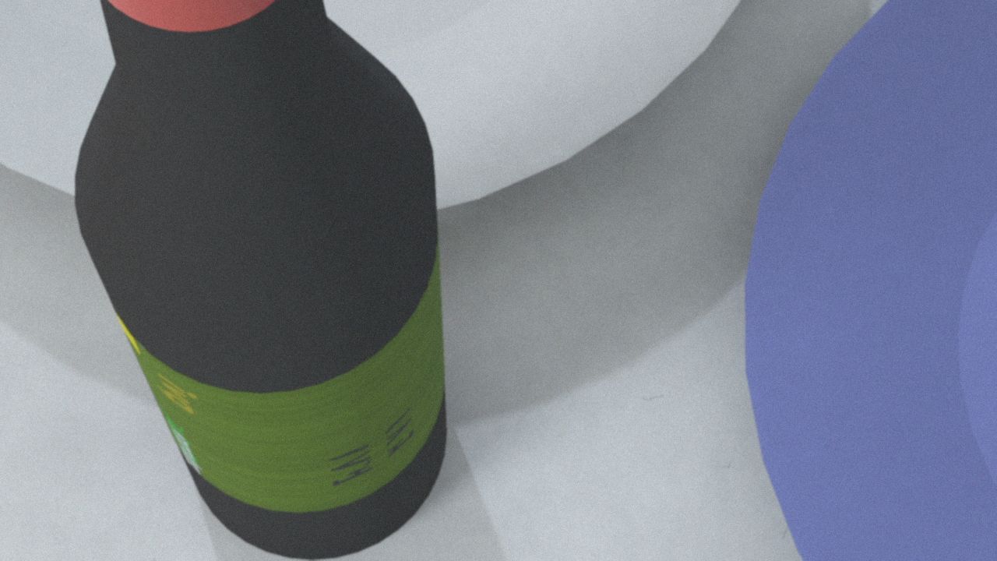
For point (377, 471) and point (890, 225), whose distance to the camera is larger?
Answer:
point (890, 225)
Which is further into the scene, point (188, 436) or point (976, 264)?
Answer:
point (976, 264)
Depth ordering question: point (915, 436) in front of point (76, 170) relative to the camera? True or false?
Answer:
false
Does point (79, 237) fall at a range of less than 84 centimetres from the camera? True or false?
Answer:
true
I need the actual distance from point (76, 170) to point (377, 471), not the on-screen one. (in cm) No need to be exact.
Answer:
10 centimetres
